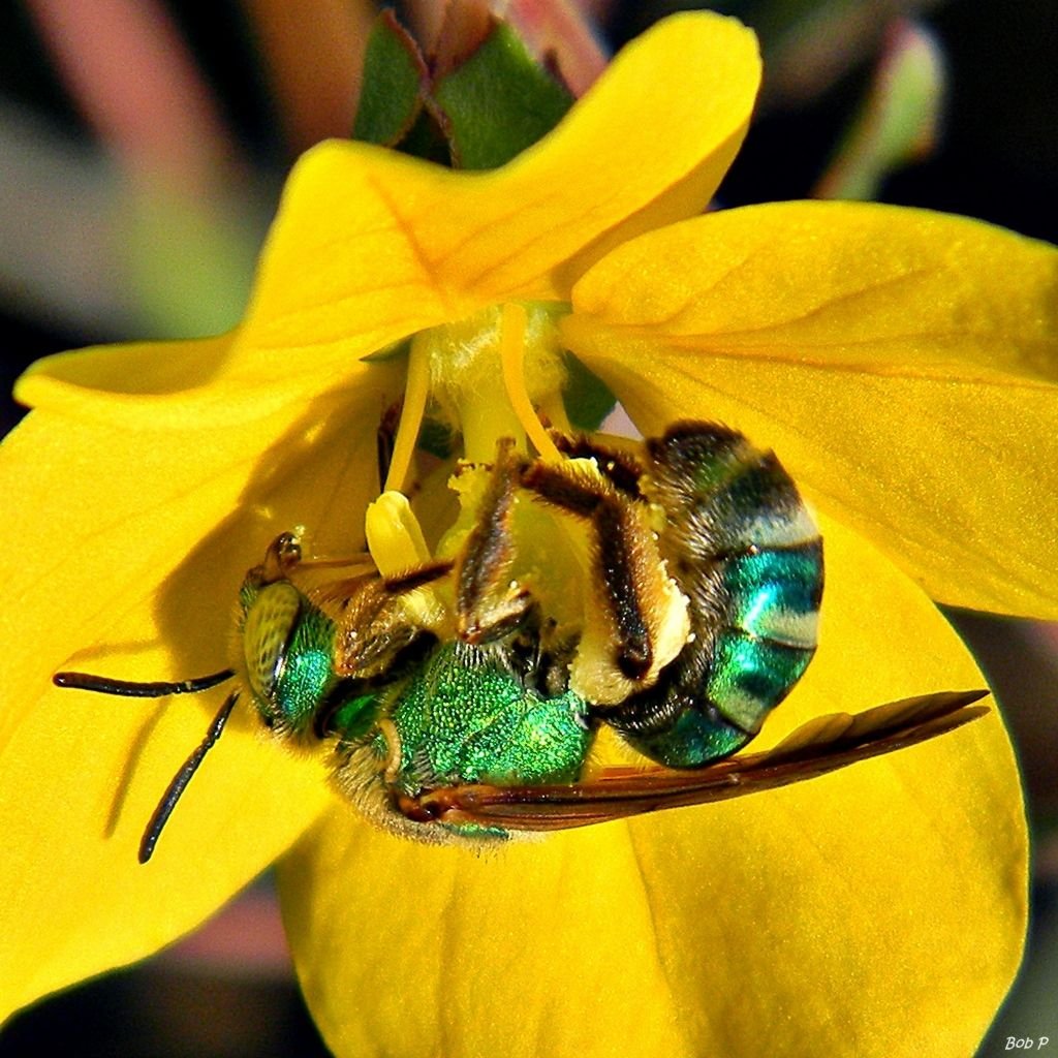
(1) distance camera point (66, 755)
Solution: 3.9 centimeters.
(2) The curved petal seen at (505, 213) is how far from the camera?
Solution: 3.3 centimeters, roughly.
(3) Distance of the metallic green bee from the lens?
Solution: It's roughly 3.7 centimeters from the lens.
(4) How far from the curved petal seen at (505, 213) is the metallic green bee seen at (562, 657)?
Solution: Straight line: 0.7 centimeters.
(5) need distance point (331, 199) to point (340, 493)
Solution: ~1.0 centimeters
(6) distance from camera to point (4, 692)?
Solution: About 3.6 centimeters from the camera.
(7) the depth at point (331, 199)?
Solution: The depth is 3.1 centimeters.
